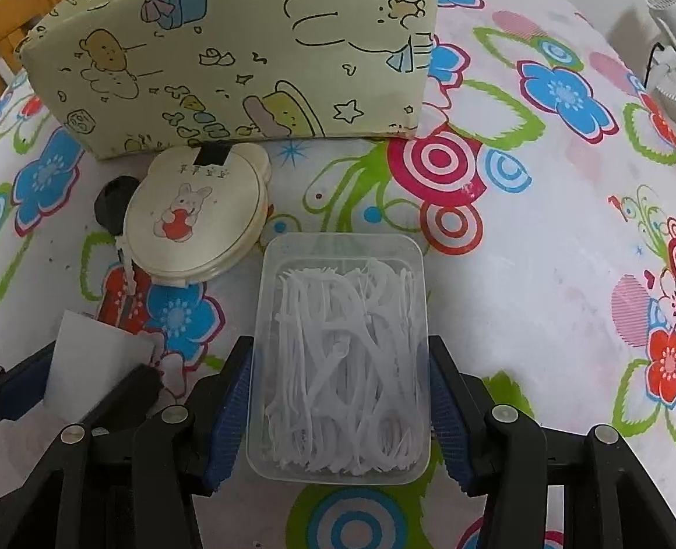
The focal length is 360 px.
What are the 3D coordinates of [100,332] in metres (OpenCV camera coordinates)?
(-0.093, 0.024, 0.117)

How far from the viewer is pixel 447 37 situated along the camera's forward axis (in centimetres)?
21.7

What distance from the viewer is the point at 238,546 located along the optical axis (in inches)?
4.26

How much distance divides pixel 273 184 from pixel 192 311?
0.233 feet

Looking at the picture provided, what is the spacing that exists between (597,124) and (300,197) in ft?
0.675

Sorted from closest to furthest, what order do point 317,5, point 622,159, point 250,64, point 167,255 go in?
point 317,5 < point 250,64 < point 167,255 < point 622,159

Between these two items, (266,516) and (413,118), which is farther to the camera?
(413,118)

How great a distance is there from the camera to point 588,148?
17.3 centimetres

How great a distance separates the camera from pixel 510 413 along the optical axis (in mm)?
75

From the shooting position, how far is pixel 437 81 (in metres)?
0.195

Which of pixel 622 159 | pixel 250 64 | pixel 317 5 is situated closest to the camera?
pixel 317 5

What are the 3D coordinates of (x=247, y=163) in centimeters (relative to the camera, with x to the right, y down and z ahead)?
(-4.4, -5.4, 16.4)

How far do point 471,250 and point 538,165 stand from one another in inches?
2.84

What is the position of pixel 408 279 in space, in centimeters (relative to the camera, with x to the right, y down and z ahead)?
(2.7, 0.2, 13.4)

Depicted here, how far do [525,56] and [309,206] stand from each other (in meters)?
0.210

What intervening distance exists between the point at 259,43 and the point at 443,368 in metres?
0.133

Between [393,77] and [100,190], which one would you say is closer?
[393,77]

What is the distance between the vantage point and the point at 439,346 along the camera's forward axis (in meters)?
0.110

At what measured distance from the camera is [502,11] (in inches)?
9.43

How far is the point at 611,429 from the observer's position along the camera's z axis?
0.204 ft

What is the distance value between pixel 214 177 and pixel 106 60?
79mm

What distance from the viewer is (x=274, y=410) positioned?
0.370 feet
